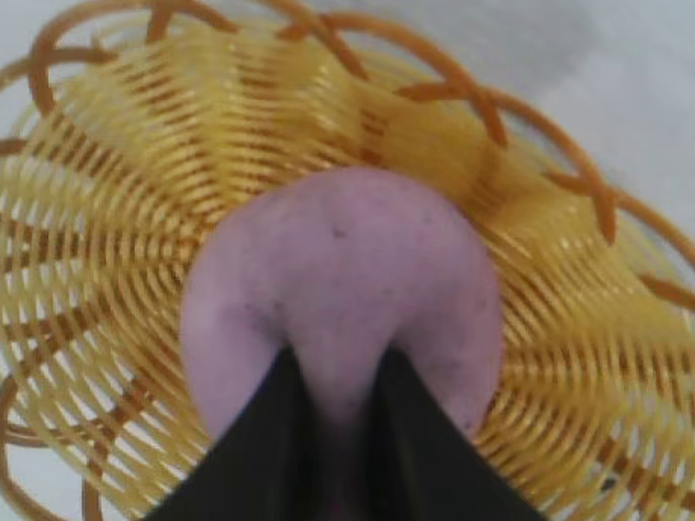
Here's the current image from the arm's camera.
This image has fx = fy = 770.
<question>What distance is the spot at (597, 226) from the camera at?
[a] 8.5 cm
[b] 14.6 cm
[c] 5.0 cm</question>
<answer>[b] 14.6 cm</answer>
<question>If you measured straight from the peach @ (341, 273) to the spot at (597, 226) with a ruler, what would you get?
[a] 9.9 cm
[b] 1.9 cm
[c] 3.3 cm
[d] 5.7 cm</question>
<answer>[d] 5.7 cm</answer>
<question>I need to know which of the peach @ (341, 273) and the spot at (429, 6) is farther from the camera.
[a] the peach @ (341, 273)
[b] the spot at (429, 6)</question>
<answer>[b] the spot at (429, 6)</answer>
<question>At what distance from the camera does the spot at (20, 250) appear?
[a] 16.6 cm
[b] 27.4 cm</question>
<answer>[a] 16.6 cm</answer>
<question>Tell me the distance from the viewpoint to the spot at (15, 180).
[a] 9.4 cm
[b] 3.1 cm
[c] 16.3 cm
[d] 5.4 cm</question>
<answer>[c] 16.3 cm</answer>
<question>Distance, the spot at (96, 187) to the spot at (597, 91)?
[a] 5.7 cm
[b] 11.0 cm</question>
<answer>[b] 11.0 cm</answer>
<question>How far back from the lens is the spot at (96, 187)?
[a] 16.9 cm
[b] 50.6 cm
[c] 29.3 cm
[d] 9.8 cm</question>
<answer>[a] 16.9 cm</answer>
